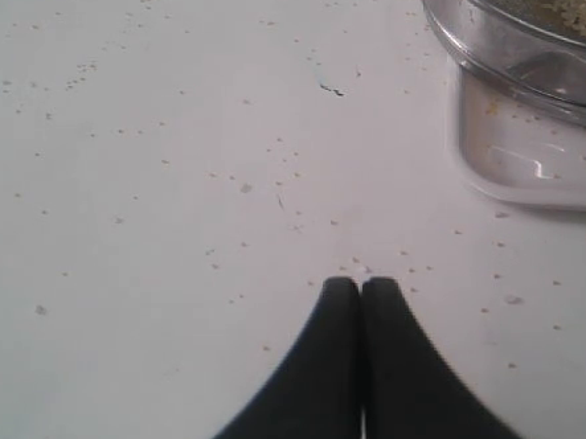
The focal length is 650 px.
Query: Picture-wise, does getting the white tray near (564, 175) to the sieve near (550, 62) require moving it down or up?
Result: up
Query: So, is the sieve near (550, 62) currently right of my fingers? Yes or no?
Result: Yes.
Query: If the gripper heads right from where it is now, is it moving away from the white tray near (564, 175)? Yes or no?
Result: No.
